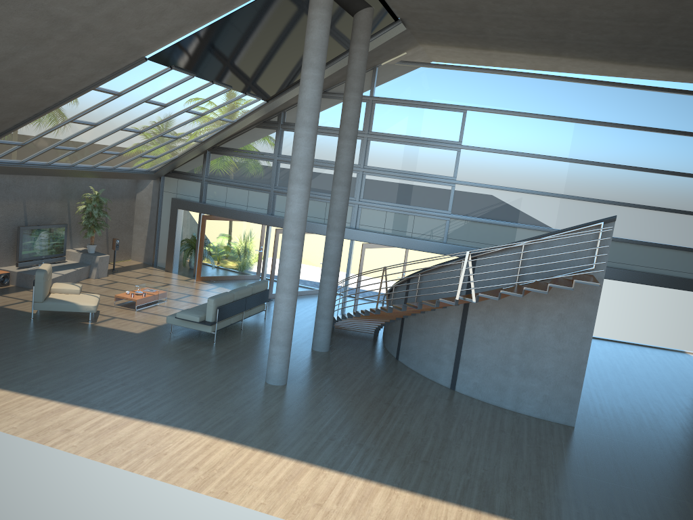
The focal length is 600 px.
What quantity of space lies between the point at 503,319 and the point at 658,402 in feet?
14.1

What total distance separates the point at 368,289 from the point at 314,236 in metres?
2.52

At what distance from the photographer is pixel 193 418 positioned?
8.66 m

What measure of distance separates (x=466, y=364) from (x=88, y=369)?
6.58 m

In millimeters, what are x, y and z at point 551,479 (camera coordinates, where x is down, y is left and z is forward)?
(3009, -2813, 8248)

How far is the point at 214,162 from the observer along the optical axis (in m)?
17.7

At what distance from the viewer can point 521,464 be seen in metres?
8.55

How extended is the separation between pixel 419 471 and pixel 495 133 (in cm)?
970

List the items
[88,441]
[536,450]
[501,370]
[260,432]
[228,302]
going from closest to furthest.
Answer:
[88,441], [260,432], [536,450], [501,370], [228,302]

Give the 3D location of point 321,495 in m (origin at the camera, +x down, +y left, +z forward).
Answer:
(2.77, 0.29, 7.07)

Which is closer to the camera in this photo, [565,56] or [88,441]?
[88,441]

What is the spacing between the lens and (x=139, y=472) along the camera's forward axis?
7.03 m

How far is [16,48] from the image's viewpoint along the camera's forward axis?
28.5ft

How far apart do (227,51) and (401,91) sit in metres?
5.63

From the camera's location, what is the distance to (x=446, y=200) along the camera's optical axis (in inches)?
611

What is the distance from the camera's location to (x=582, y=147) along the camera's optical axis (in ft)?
48.6

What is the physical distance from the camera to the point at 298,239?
32.8 feet

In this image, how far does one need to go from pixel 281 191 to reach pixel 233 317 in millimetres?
4930

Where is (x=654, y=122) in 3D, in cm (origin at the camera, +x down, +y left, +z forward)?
(-333, -749, 1457)

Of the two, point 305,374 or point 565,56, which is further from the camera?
point 565,56

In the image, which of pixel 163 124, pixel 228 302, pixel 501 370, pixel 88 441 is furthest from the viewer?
pixel 163 124

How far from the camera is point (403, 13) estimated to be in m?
12.4

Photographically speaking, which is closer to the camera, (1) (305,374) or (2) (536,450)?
(2) (536,450)
